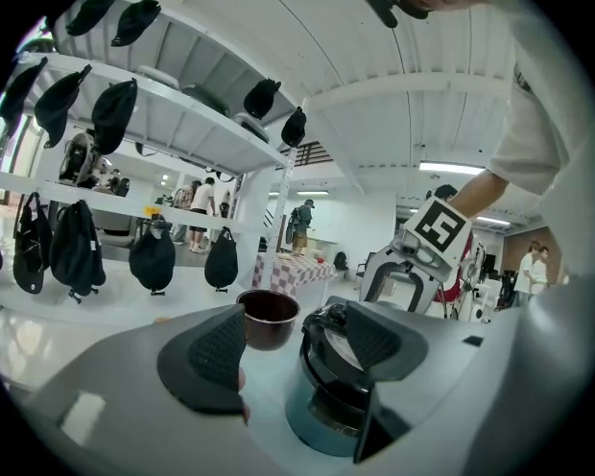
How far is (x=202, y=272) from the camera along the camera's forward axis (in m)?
0.925

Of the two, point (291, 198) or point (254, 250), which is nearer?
point (254, 250)

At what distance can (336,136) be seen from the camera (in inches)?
87.49

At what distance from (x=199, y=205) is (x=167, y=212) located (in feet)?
9.400

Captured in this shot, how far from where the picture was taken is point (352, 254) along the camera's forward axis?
4.172 metres

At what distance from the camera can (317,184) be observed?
184.50 inches

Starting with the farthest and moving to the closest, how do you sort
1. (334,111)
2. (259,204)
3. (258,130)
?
(334,111), (259,204), (258,130)

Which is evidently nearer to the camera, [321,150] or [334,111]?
[334,111]

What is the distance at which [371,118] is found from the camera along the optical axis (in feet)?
5.269

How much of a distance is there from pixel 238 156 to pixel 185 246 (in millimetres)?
3118

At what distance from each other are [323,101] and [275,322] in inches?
89.89

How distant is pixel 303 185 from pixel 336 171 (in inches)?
60.75

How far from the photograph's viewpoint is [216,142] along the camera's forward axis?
62.6cm

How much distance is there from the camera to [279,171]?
4625 mm

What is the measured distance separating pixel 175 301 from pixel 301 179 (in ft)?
14.038

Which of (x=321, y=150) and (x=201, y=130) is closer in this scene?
(x=201, y=130)

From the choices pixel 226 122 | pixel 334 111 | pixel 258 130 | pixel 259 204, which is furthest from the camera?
pixel 334 111

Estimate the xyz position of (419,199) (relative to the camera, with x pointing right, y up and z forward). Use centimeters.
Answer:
(374.7, 116.3, 357.9)

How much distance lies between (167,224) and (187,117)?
1.494 ft

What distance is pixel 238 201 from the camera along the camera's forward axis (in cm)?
117.7

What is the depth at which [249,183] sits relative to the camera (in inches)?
43.89

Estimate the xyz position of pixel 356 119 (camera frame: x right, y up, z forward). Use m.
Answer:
(0.896, 1.786, 1.720)

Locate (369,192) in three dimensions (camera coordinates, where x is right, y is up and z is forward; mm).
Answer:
(2214, 1383, 4041)
